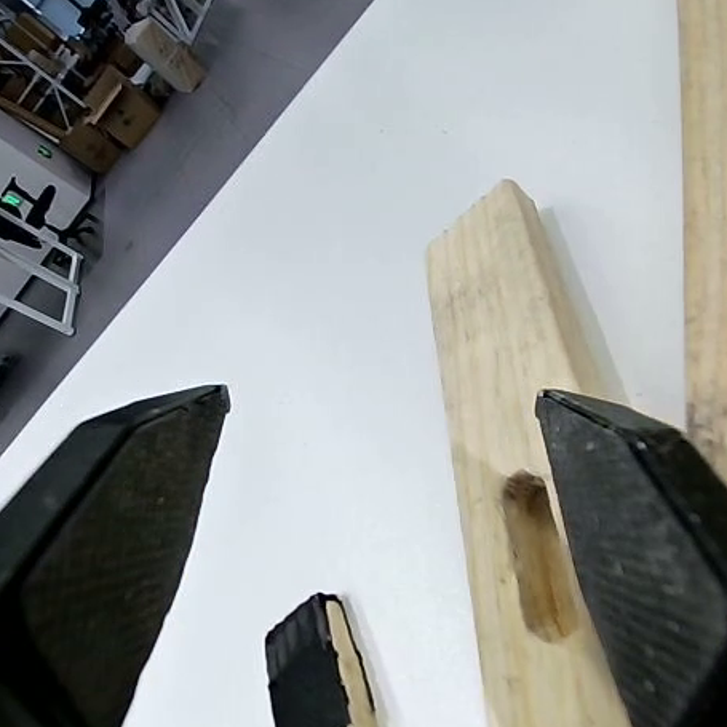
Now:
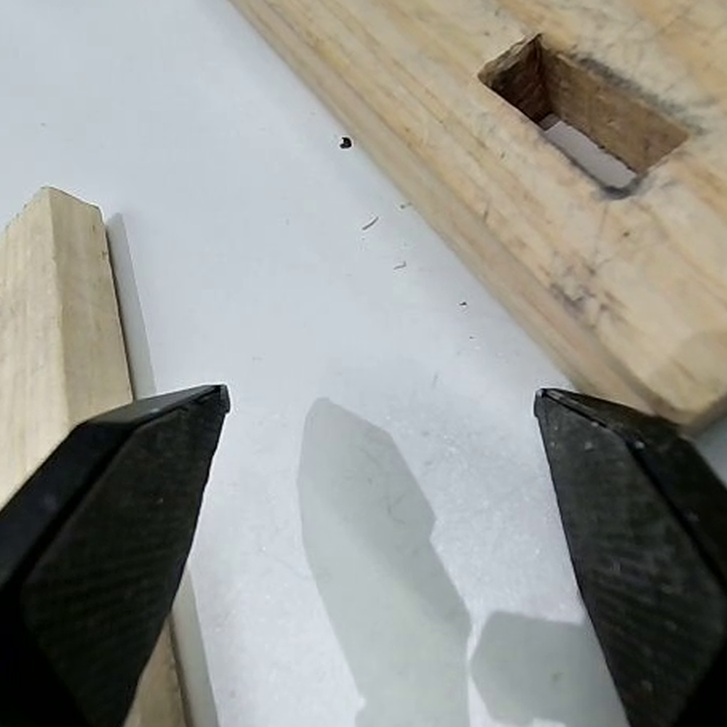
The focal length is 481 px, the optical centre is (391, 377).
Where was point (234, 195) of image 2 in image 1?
hidden
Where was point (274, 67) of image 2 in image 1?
out of view
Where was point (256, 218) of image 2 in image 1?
out of view
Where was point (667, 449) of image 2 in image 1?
on the gripper
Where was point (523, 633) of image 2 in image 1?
out of view
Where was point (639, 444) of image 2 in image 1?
on the gripper
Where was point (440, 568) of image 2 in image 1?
out of view
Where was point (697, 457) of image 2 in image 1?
on the gripper
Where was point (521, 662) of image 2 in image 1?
out of view
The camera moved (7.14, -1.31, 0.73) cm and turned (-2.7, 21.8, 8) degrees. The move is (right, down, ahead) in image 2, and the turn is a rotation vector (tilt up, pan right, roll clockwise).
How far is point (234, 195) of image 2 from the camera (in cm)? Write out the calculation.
Same point in image 1: hidden, so can't triangulate
Depth by eye ≈ 14.3 cm
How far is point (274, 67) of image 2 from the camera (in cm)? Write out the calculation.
Same point in image 1: out of view, so can't triangulate
Depth by eye ≈ 15.5 cm
